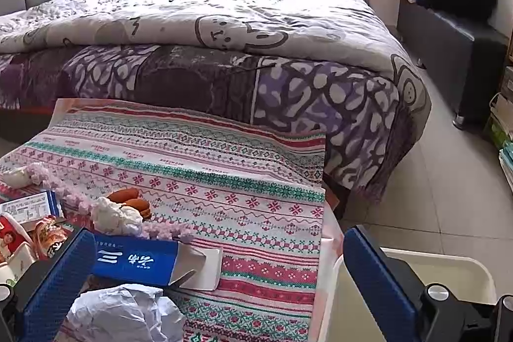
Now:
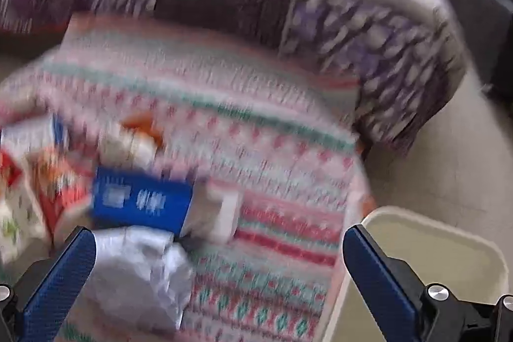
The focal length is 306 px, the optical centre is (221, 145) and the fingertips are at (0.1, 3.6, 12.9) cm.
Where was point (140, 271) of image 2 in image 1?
[134, 314]
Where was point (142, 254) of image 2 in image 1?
[135, 301]
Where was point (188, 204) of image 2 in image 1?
[174, 259]
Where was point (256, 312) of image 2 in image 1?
out of view
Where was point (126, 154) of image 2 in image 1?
[116, 221]
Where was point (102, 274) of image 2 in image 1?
[100, 321]
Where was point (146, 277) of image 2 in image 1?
[140, 319]
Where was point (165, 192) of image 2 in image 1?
[153, 252]
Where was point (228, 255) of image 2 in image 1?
[214, 303]
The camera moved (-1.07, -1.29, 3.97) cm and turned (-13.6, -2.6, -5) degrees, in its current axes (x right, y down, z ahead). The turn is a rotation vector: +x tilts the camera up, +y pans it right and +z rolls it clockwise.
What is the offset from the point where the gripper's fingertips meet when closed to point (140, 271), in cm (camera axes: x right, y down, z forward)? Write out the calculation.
Match in image 1: (134, 314)
Lens distortion: too large to triangulate
Depth ≈ 20.9 cm
Right of the camera ≈ -6.1 cm
Down from the camera ≈ 9.4 cm
From the fingertips = (right, down, depth) - fingertips = (-6.1, 9.4, 20.9) - (0.1, 3.6, 12.9) = (-6.2, 5.8, 8.0) cm
Would closing now pinch that exact spot? no
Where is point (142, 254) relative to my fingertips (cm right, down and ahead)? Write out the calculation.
Match in image 1: (135, 301)
Lens distortion: too large to triangulate
Depth ≈ 22.0 cm
Right of the camera ≈ -6.1 cm
Down from the camera ≈ 8.4 cm
From the fingertips = (right, down, depth) - fingertips = (-6.1, 8.4, 22.0) - (0.1, 3.6, 12.9) = (-6.2, 4.8, 9.1) cm
Would closing now pinch that exact spot? no
